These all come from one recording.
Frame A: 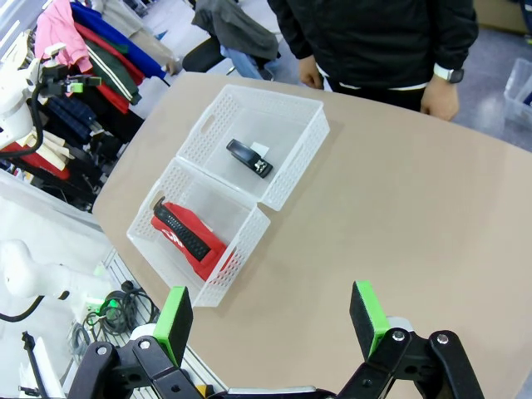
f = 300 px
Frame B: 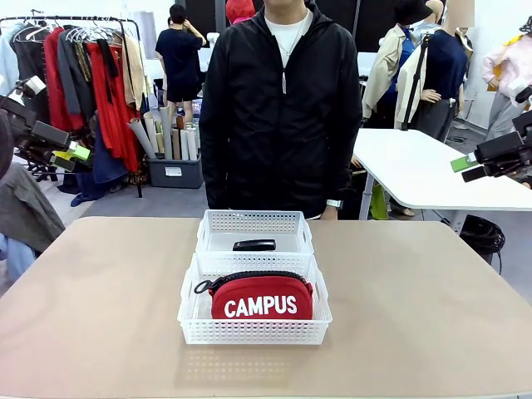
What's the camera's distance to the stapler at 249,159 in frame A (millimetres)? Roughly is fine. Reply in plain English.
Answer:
599 mm from the camera.
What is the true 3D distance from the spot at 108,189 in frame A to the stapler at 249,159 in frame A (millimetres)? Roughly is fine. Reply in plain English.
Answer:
Around 608 mm, point to point.
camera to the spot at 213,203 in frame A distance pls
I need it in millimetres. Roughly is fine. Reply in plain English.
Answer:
The spot at 213,203 in frame A sits about 645 mm away.
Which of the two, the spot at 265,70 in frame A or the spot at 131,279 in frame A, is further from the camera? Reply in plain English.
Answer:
The spot at 265,70 in frame A is more distant.
